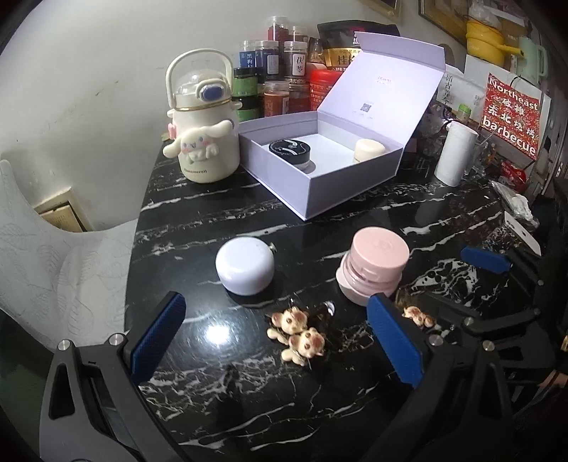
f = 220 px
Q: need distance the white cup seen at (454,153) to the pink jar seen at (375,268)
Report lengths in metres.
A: Somewhere around 0.365 m.
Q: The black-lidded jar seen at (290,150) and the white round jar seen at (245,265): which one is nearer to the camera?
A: Going with the white round jar.
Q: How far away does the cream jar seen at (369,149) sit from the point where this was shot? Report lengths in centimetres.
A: 31.2 cm, roughly.
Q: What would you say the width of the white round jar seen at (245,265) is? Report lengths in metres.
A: About 0.049 m across.
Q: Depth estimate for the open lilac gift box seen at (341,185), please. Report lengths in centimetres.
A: I'd say 26.1 cm.
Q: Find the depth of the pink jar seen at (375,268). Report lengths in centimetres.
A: 14.9 cm.
